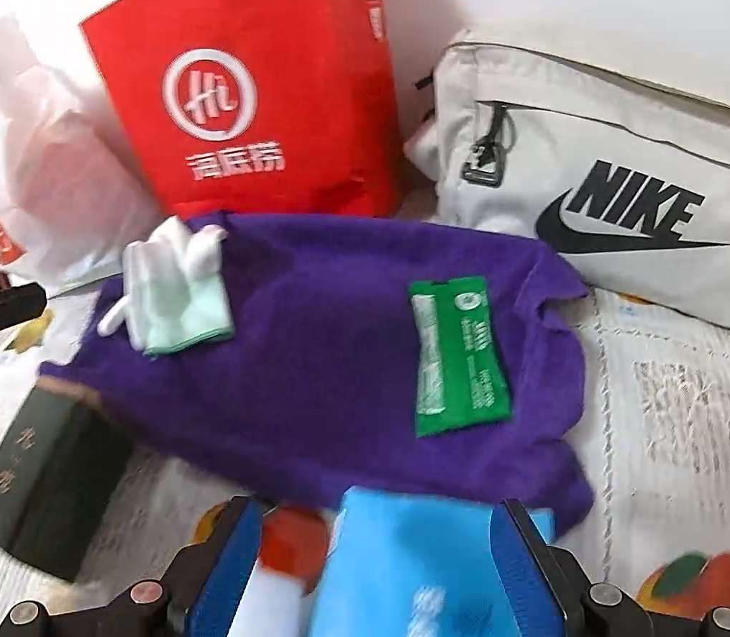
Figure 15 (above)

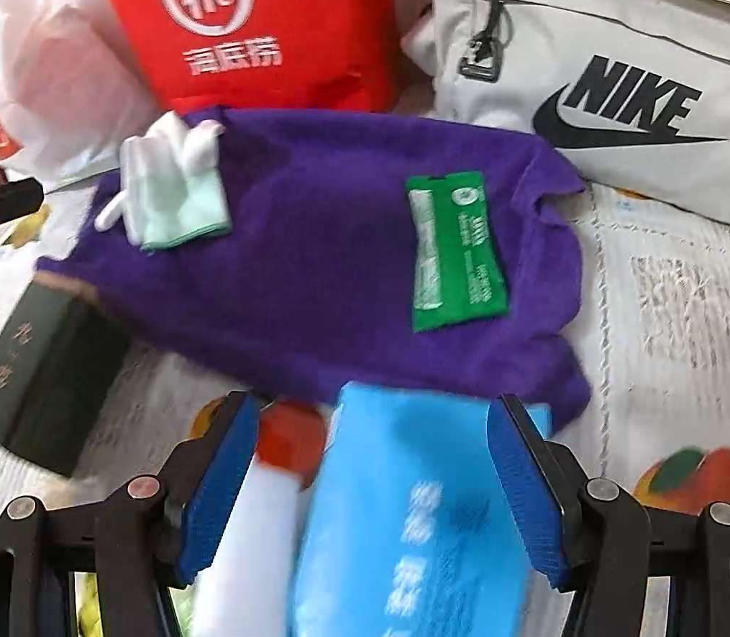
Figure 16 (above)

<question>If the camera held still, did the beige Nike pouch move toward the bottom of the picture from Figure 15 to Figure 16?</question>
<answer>no</answer>
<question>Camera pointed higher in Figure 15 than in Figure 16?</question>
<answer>yes</answer>
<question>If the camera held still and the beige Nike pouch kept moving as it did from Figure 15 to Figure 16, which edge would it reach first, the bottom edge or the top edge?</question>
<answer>the top edge</answer>
